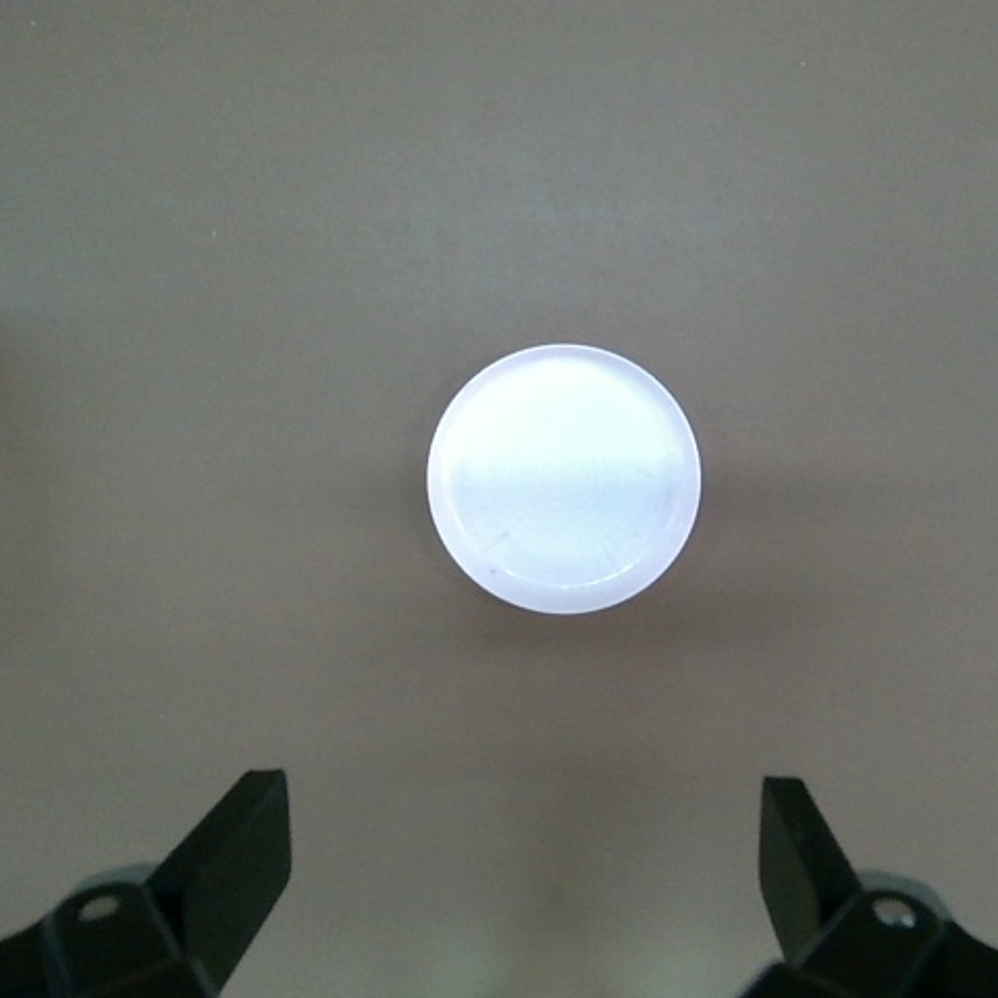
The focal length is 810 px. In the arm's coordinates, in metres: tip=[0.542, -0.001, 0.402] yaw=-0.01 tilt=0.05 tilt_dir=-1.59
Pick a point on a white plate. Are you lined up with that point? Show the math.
White plate: at (564, 462)
Where the gripper would land: (564, 493)
Gap right in the picture ≈ 0.001 m
Gap up in the picture ≈ 0.021 m
Picture right, in the arm's axes = (cos(yaw), sin(yaw)) = (cos(-0.01), sin(-0.01)) = (1.000, -0.010)
Picture up, in the arm's axes = (-sin(yaw), cos(yaw)) = (0.010, 1.000)
Move = gap right × picture right + gap up × picture up = 0.001 × (1.000, -0.010) + 0.021 × (0.010, 1.000) = (0.001, 0.021) m
Target = tip + move = (0.542, -0.001) + (0.001, 0.021) = (0.543, 0.020) m
Distance to move = √(0.001² + 0.021²) = 0.021 m
Lined up (within 0.02 m)? 0.021 ≥ 0.02, so no
